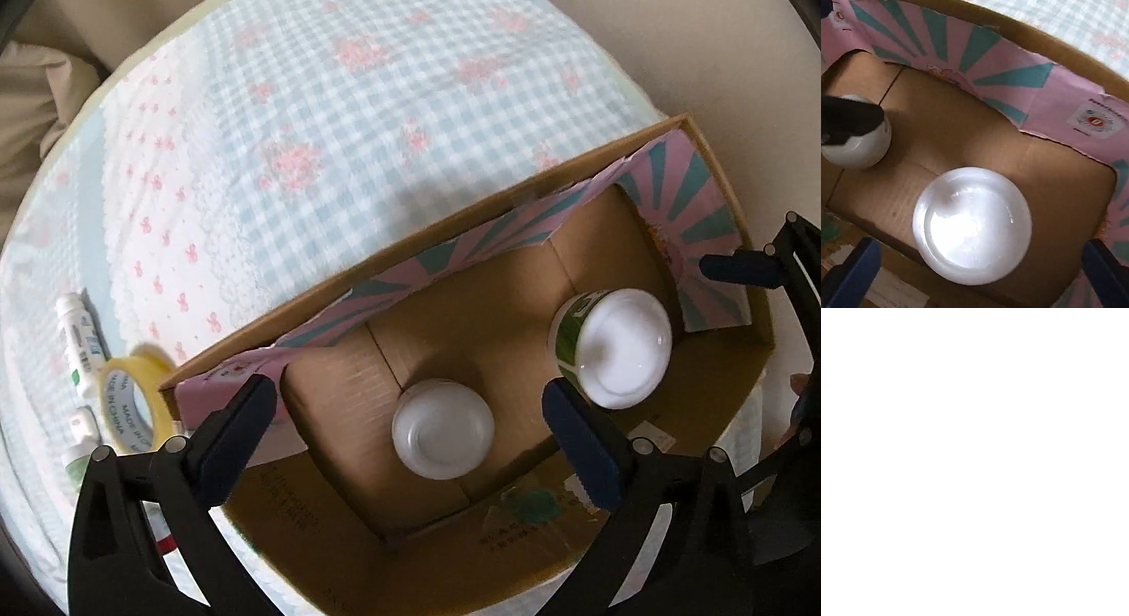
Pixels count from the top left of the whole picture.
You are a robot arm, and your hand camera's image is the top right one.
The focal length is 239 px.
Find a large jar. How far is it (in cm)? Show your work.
Pixel: (973, 225)
Edges: (912, 226), (1032, 226)
Span in the image = 1032 − 912 = 120 px
True span ≈ 6.7 cm
Depth = focal length × true span / span in the image = 239 × 6.7 / 120 = 13.3 cm
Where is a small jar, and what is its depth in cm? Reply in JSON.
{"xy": [863, 151], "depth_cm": 14.4}
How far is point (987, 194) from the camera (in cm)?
12.9
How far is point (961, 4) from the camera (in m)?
0.097
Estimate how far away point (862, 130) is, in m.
0.091
